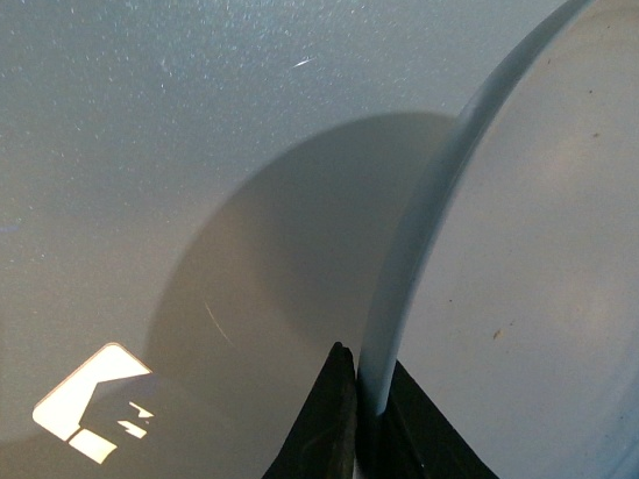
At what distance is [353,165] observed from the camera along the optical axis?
16.2 centimetres

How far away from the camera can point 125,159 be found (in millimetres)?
130

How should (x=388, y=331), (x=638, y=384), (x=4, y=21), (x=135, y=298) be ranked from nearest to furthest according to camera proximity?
(x=388, y=331)
(x=4, y=21)
(x=135, y=298)
(x=638, y=384)

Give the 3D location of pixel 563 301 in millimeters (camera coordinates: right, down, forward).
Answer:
(77, 20, 145)

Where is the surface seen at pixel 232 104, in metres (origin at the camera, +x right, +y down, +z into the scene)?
(-0.026, -0.040, 0.140)

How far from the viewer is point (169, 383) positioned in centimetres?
14.7

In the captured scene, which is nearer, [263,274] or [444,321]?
[444,321]

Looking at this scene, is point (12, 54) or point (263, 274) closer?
point (12, 54)

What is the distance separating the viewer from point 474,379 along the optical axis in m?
0.129

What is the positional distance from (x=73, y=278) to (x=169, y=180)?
3.8 centimetres

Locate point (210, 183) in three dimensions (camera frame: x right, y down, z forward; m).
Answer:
(-0.033, -0.017, 0.141)

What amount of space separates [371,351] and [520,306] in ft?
0.230

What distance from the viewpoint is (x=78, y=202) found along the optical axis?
12.6cm

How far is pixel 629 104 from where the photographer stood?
139 millimetres

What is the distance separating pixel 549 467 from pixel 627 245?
3.23 inches

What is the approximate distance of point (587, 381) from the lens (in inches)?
6.49

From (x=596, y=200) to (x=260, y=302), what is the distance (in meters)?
0.111

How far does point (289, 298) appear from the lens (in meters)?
0.158

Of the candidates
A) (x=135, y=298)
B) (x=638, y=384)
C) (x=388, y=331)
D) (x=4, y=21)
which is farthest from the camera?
(x=638, y=384)

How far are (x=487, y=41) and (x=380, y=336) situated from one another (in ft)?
0.470

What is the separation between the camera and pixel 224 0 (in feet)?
0.449

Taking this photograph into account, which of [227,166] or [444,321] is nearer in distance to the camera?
[444,321]

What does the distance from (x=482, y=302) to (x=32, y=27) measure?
13.6 cm
